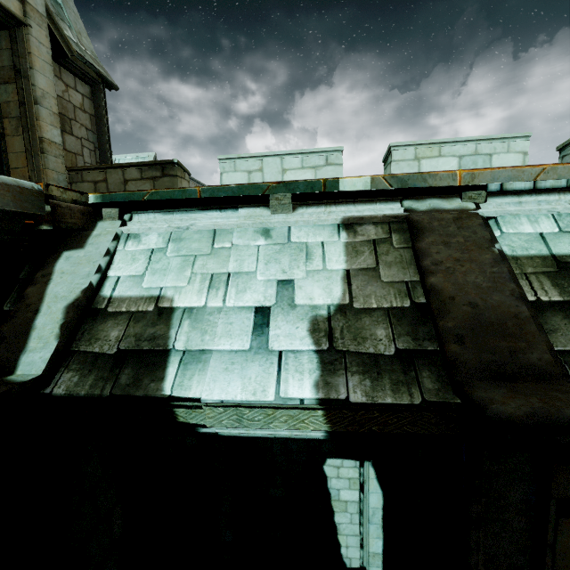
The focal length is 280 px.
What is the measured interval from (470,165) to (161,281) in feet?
19.3

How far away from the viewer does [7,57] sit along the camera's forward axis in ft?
18.7

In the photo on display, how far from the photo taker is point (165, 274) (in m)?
2.74

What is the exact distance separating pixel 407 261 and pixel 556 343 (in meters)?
1.16

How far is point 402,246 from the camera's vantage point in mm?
2617

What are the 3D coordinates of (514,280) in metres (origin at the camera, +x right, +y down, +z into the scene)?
(1.79, -0.03, 2.23)

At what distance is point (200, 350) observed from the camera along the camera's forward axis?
2271 mm

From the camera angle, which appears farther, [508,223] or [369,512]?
[369,512]

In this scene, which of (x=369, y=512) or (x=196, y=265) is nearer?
(x=196, y=265)

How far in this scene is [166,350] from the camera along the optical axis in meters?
2.31

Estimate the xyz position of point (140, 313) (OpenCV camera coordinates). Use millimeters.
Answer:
(-1293, 259, 2547)

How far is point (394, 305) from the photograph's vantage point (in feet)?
7.64

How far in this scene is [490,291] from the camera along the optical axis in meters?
2.20

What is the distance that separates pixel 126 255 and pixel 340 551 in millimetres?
8190

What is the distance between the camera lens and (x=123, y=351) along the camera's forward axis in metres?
2.35

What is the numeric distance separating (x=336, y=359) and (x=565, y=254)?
7.12 ft

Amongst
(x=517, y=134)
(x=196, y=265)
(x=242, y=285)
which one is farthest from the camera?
(x=517, y=134)

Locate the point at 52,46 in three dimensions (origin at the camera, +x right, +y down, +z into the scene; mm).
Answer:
(-5463, -5610, 6711)

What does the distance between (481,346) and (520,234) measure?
1289mm

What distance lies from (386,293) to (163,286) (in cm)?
202

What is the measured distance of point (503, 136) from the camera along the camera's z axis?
5.29 meters

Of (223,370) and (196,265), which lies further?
(196,265)

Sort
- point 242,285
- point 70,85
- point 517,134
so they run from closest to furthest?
point 242,285, point 517,134, point 70,85
